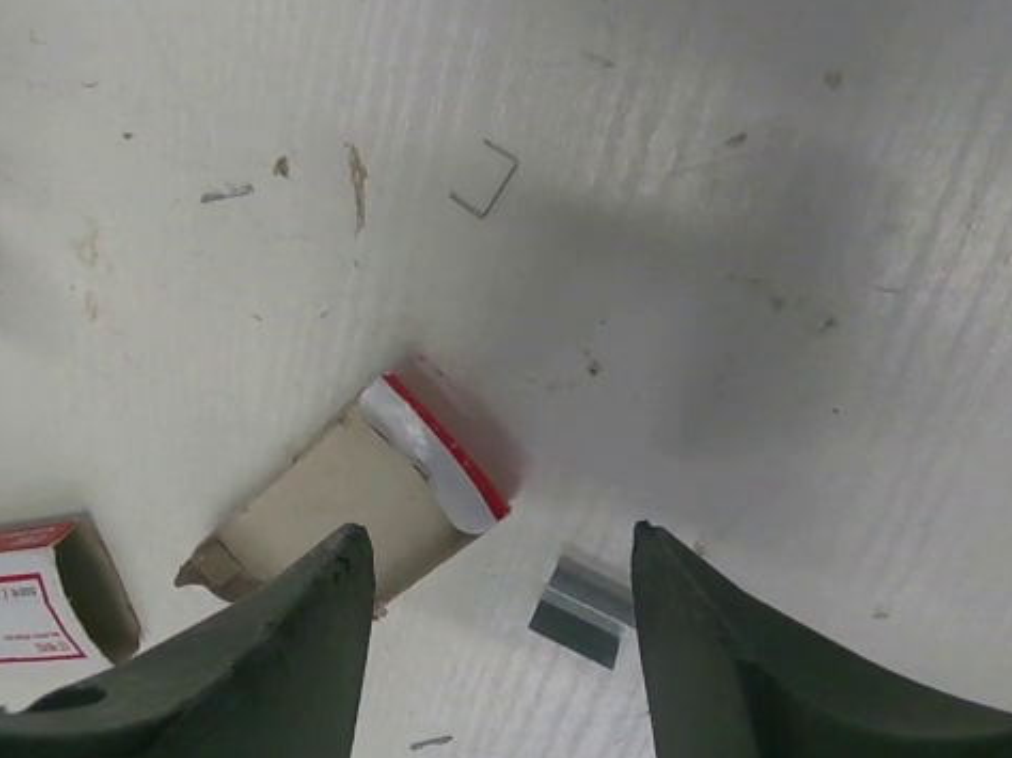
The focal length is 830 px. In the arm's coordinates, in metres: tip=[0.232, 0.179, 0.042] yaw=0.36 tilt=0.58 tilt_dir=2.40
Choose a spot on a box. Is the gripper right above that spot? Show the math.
Box: pixel (22, 598)
Where the gripper would land: (539, 486)
Gap right in the image ≈ -0.128 m
Gap up in the image ≈ -0.041 m
Image right, in the arm's axes = (cos(yaw), sin(yaw)) = (cos(0.36), sin(0.36)) = (0.936, 0.352)
Image up, in the arm's axes = (-sin(yaw), cos(yaw)) = (-0.352, 0.936)
Move = gap right · image right + gap up · image up = -0.128 · (0.936, 0.352) + (-0.041) · (-0.352, 0.936) = (-0.105, -0.083) m
New position = tip + move = (0.232, 0.179) + (-0.105, -0.083) = (0.127, 0.096) m
Length of the move = √((-0.105)² + (-0.083)²) = 0.134 m
Lined up (within 0.02 m)? 0.134 ≥ 0.02, so no
